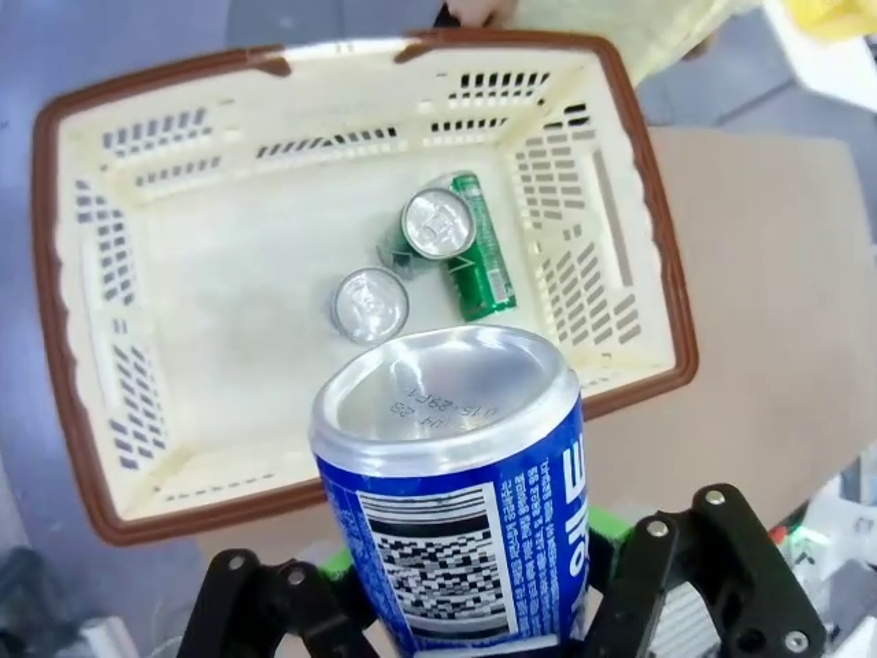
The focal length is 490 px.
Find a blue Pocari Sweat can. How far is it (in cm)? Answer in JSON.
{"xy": [459, 514], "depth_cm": 8.6}
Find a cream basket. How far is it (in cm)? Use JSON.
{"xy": [82, 315], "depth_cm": 23.1}
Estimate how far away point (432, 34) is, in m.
0.257
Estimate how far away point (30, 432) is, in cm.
95.5
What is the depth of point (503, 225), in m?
0.482
